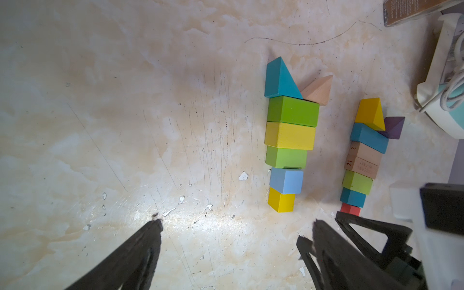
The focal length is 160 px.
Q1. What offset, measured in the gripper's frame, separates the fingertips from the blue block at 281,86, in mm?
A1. right 56, up 54, forward 135

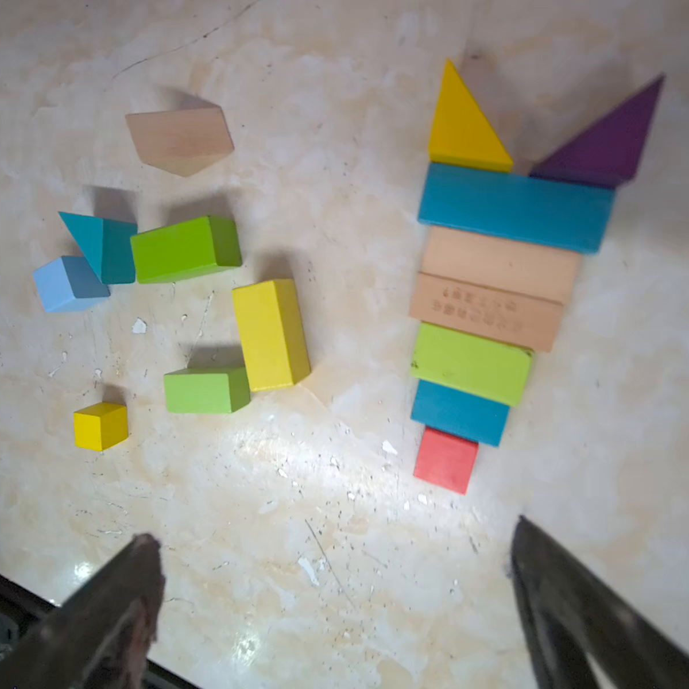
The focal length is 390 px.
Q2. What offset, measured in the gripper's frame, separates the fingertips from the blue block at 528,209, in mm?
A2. right 94, up 53, forward 138

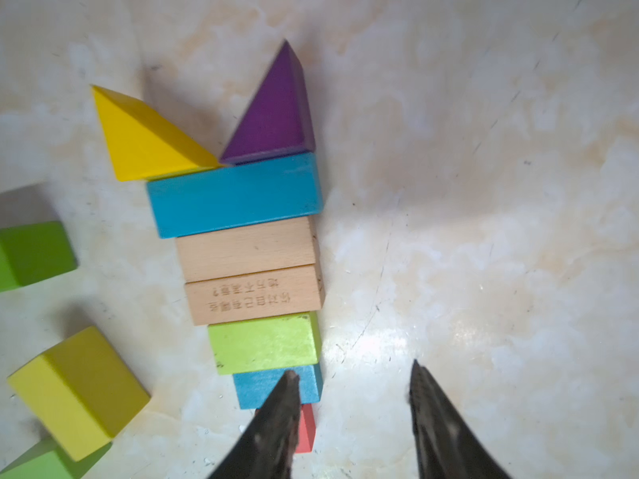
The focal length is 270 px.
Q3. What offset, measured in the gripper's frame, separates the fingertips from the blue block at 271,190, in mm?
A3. left 44, up 44, forward 69

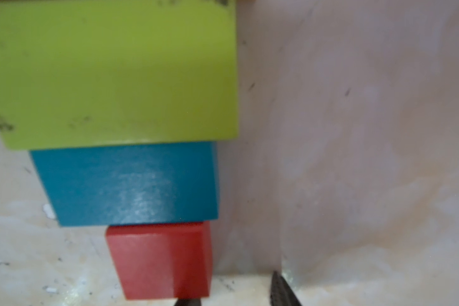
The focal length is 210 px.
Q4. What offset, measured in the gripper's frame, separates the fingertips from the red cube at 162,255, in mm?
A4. left 24, up 36, back 15

